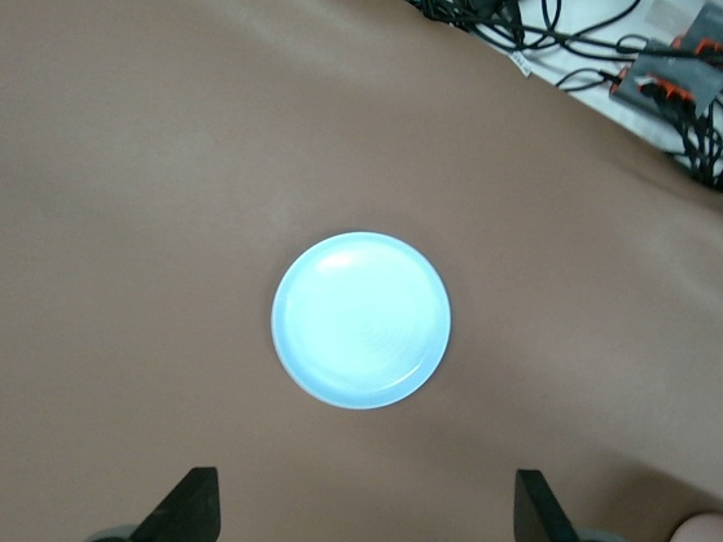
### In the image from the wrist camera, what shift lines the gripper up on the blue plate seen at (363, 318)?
left 1.1 inches; up 0.7 inches

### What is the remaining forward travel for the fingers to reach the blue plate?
14.8 inches

